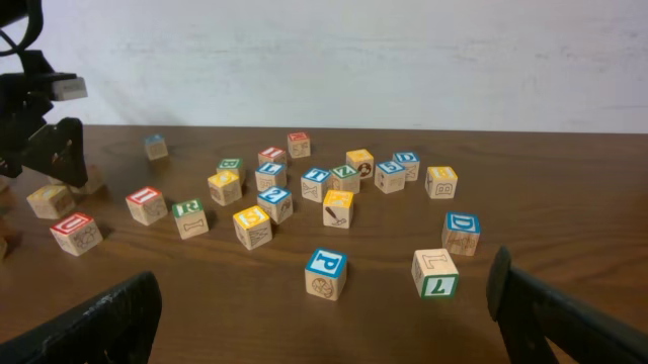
Question: Please compute the straight-line distance between the block at column 325, row 271 and the yellow-topped cube at column 338, row 201. Tell me briefly.
Answer: About 10.3 cm.

Question: How wide is the yellow-topped cube at column 338, row 201, so I know how far to open the claw? Tell me briefly.
Answer: The yellow-topped cube at column 338, row 201: about 3.3 cm.

Question: Which has the larger depth value, the block at column 325, row 271 or the yellow-faced cube at column 253, row 226? Tell me briefly.
Answer: The yellow-faced cube is further away.

Question: I'm curious how wide the yellow-faced cube at column 253, row 226 is. Tell me briefly.
Answer: That'd be about 4.0 cm.

Question: Can I get the width of the block at column 325, row 271? Tell me briefly.
Answer: My estimate is 3.6 cm.

